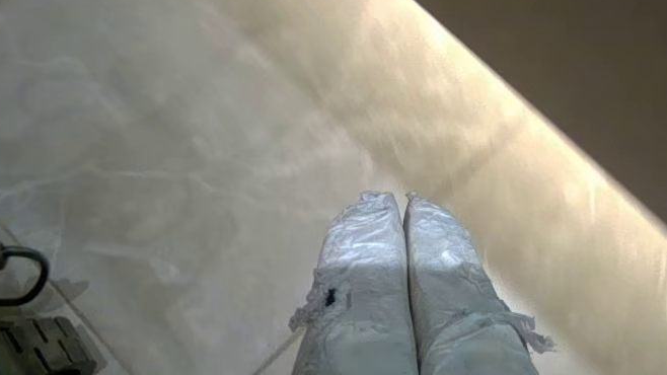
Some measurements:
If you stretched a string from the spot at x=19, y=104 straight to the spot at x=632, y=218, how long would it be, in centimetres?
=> 61.2 centimetres.
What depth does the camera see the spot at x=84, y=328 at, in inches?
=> 24.3 inches.
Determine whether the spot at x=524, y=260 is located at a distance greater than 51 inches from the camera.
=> No.
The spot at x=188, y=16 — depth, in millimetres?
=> 690 millimetres.
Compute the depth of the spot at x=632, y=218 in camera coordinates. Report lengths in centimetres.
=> 60.0 centimetres.
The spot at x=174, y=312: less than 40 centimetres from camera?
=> No.
